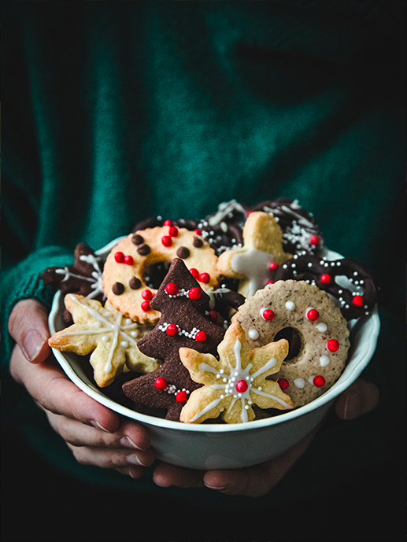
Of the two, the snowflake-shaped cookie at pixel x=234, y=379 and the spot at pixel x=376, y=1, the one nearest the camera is the snowflake-shaped cookie at pixel x=234, y=379.
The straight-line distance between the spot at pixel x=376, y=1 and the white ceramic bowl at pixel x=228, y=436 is 0.300 m.
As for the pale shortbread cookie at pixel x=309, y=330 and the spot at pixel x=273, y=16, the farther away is the spot at pixel x=273, y=16.
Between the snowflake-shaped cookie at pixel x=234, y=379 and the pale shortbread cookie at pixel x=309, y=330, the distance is 0.053 m.
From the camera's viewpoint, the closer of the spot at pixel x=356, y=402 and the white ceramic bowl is the white ceramic bowl.
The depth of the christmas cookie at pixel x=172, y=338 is 0.264 m.
